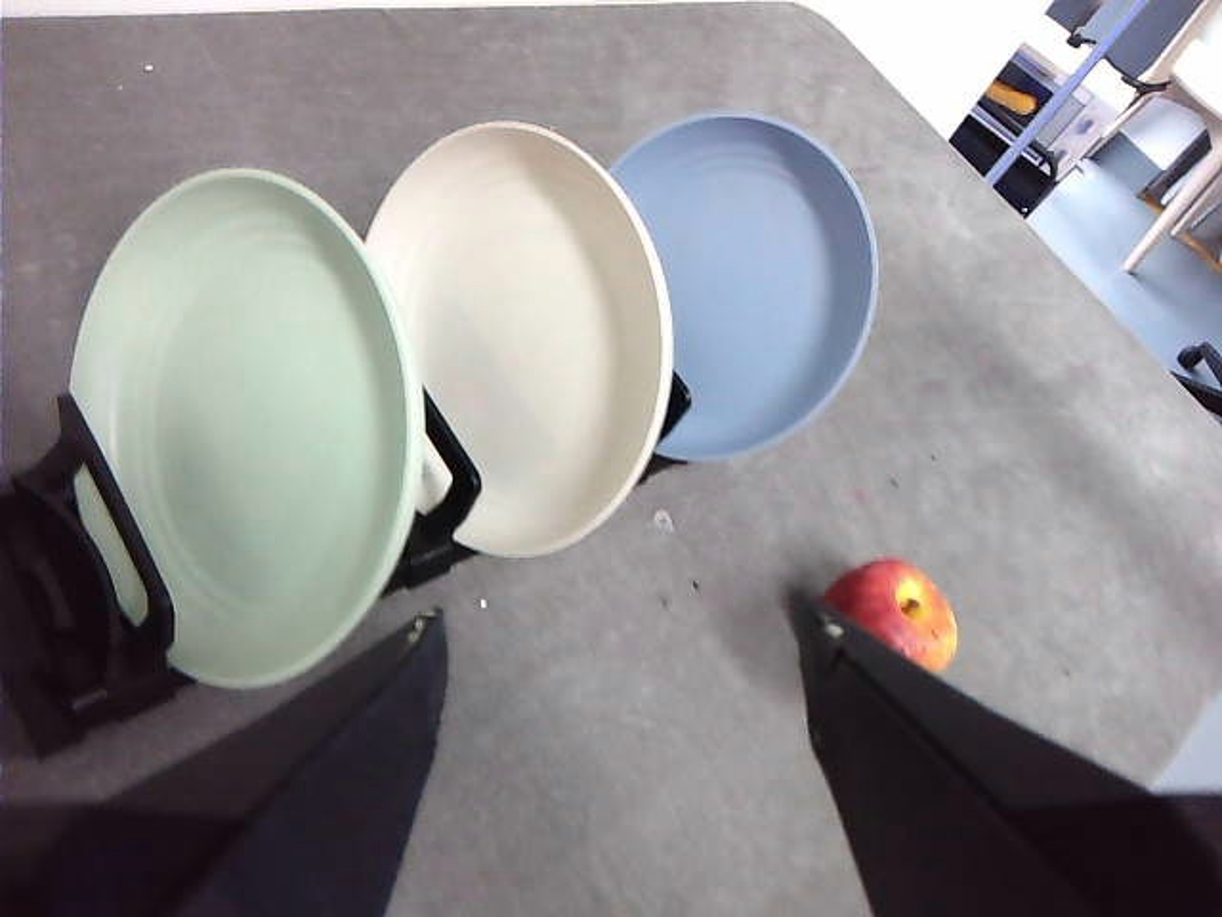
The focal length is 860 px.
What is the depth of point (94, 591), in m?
0.370
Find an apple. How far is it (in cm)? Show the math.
Position in the image: (884, 597)
Opposite edges: (849, 571), (956, 642)
Apparent span = sqrt((956 - 849)**2 + (642 - 571)**2) = 128 px
Real span ~ 6.8 cm
Distance from the camera = focal length * real span / apparent span = 860 * 6.8 / 128 = 45.7 cm
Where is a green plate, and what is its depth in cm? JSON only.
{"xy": [249, 383], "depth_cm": 37.1}
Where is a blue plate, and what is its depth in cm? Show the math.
Position in the image: (757, 220)
Opposite edges: (729, 115), (782, 435)
Apparent span = sqrt((782 - 729)**2 + (435 - 115)**2) = 324 px
Real span ~ 18.6 cm
Distance from the camera = focal length * real span / apparent span = 860 * 18.6 / 324 = 49.4 cm
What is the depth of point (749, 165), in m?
0.503
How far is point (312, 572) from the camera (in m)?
0.348
